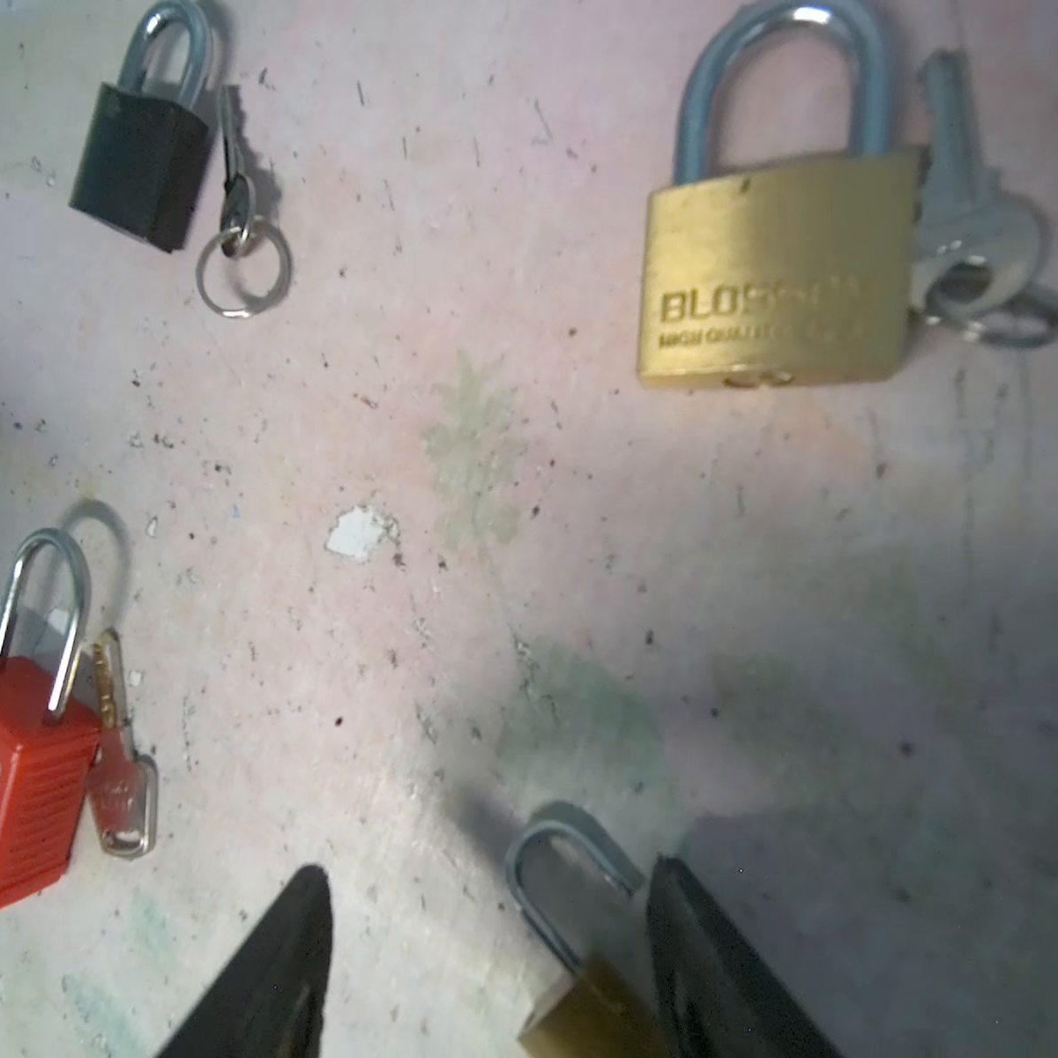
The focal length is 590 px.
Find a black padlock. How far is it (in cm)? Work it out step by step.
Location: (146, 141)
Edge pixels: (96, 104), (209, 134)
Size in the image = √((209 - 96)² + (134 - 104)²) = 117 px
Real size ≈ 2.9 cm
Depth = focal length × real size / size in the image = 590 × 2.9 / 117 = 14.6 cm
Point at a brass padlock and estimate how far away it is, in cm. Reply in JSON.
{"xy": [781, 248], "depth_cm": 8.4}
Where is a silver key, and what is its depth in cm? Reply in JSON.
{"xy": [981, 229], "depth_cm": 8.1}
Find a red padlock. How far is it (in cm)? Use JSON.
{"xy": [11, 736], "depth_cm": 13.8}
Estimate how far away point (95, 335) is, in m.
0.158
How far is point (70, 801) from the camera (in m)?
0.153
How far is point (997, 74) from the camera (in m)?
0.082
